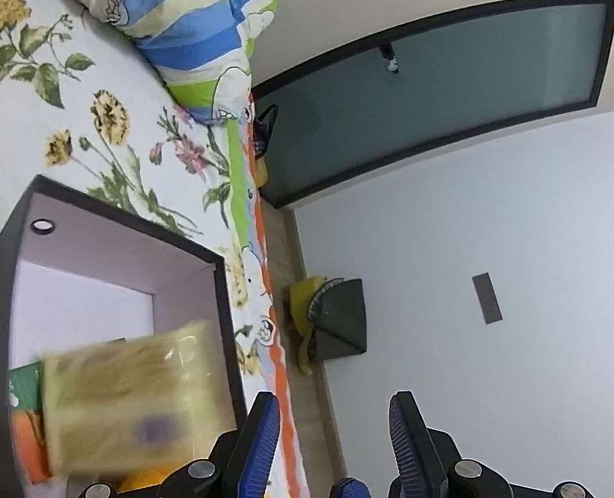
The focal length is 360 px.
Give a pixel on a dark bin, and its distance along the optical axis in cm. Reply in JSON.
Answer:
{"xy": [339, 319], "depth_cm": 170.9}

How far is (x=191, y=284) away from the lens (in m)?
0.361

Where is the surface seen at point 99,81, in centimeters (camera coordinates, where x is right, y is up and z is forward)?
(-29.0, 24.7, 40.5)

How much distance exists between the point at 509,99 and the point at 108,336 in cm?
199.4

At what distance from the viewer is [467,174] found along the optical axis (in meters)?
1.869

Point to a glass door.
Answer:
(431, 86)

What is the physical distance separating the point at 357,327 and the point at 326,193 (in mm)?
867

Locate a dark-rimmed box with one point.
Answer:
(4, 283)

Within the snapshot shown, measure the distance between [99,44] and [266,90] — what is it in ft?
3.547

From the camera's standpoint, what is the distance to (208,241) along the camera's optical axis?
0.522 metres

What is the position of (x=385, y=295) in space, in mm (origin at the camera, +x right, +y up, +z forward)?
(418, -245, 1863)

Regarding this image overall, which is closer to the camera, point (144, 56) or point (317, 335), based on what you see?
point (144, 56)

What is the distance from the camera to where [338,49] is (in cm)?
128.5

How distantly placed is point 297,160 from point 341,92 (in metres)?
0.500

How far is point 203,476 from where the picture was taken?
0.072m

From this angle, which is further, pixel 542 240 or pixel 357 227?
pixel 357 227

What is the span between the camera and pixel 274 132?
1686mm

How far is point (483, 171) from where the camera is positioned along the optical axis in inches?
72.17

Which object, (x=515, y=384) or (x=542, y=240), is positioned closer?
(x=515, y=384)

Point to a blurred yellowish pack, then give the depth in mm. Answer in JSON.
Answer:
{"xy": [129, 393], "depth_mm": 206}

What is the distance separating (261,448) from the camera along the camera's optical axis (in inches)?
3.51
